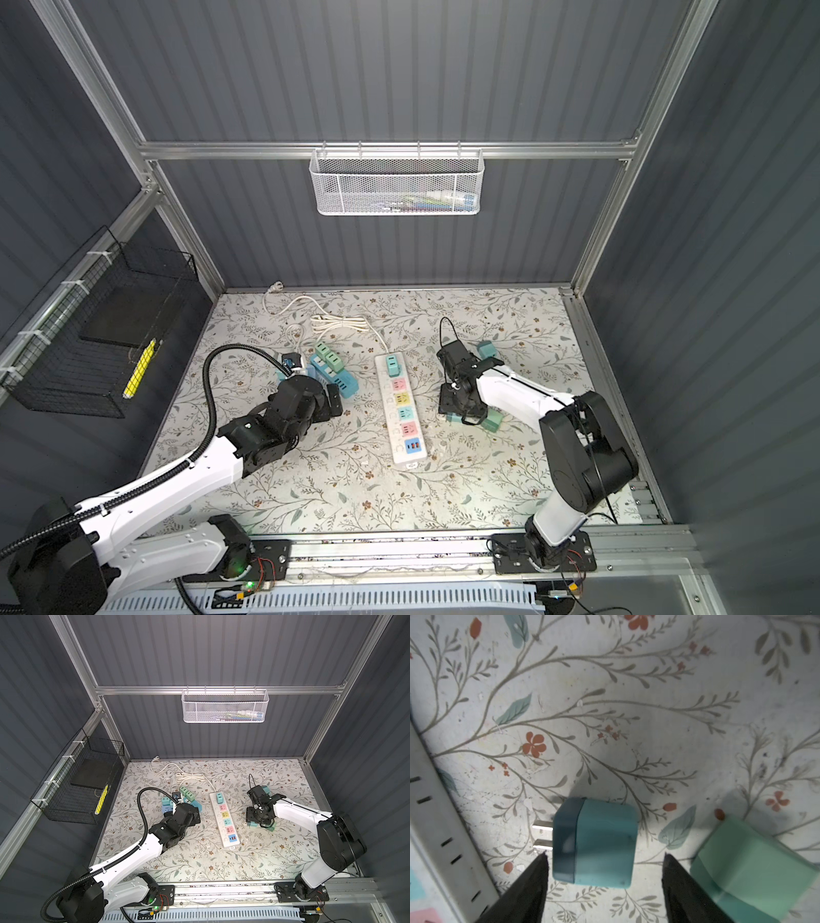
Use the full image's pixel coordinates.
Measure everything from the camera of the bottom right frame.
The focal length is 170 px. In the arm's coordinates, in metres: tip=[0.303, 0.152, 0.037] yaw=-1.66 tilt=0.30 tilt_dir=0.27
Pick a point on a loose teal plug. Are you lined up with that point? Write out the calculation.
Loose teal plug: pixel (597, 844)
Spot straight below the gripper: (603, 863)
Error right in the picture ≈ -0.003 m
Error up in the picture ≈ 0.011 m
Picture right, in the arm's axes = (cos(yaw), sin(yaw)) = (cos(-1.66), sin(-1.66)) = (-0.089, -0.996)
Picture up, in the arm's axes = (-sin(yaw), cos(yaw)) = (0.996, -0.089)
Move = error right × picture right + error up × picture up = -0.003 × (-0.089, -0.996) + 0.011 × (0.996, -0.089) = (0.011, 0.002) m
Goal = tip + move = (0.303, 0.152) + (0.011, 0.002) = (0.314, 0.154) m
Length of the move = √(0.011² + 0.002²) = 0.011 m
Lined up (within 0.02 m)? 0.011 < 0.02, so yes
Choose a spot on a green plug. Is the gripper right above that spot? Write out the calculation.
Green plug: pixel (751, 871)
Spot straight below the gripper: (603, 863)
Error right in the picture ≈ 0.075 m
Error up in the picture ≈ 0.003 m
Picture right, in the arm's axes = (cos(yaw), sin(yaw)) = (cos(-1.66), sin(-1.66)) = (-0.089, -0.996)
Picture up, in the arm's axes = (-sin(yaw), cos(yaw)) = (0.996, -0.089)
Move = error right × picture right + error up × picture up = 0.075 × (-0.089, -0.996) + 0.003 × (0.996, -0.089) = (-0.004, -0.075) m
Goal = tip + move = (0.303, 0.152) + (-0.004, -0.075) = (0.299, 0.077) m
Length of the move = √((-0.004)² + (-0.075)²) = 0.075 m
Lined up (within 0.02 m)? 0.075 ≥ 0.02, so no
